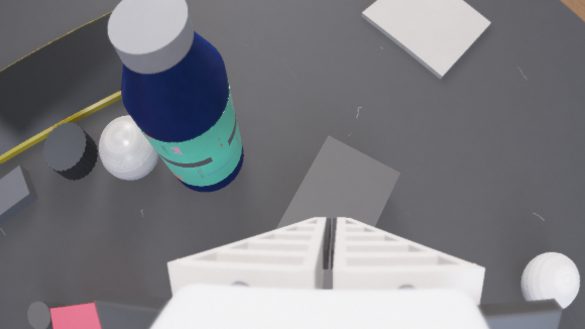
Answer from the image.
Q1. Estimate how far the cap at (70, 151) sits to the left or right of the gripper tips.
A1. left: 17.0 centimetres

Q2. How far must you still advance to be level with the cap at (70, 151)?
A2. 8.5 centimetres

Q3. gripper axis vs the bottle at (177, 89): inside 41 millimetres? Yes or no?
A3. no

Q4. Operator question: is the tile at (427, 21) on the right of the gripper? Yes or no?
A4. yes

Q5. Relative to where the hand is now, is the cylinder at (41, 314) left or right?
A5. left

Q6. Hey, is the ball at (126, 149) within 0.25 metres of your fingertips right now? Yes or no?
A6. yes

